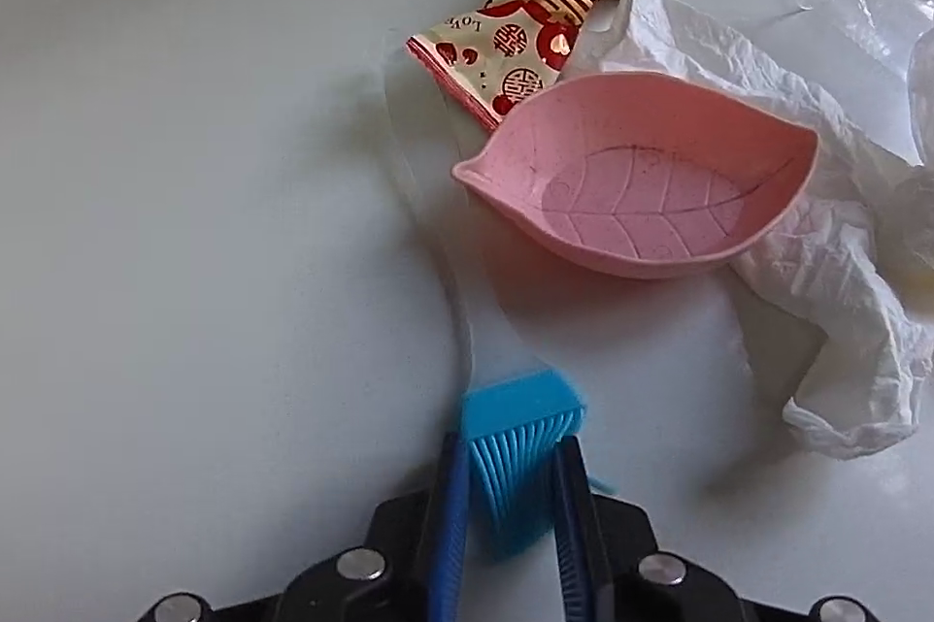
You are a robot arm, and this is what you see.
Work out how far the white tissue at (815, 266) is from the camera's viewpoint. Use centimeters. 13.6 cm
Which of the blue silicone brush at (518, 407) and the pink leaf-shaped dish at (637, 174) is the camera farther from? The pink leaf-shaped dish
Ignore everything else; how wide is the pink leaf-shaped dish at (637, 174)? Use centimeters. 7.6 cm
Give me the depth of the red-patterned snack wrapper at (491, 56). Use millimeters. 166 mm
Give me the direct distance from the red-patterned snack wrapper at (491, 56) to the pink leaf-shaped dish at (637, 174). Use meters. 0.055 m
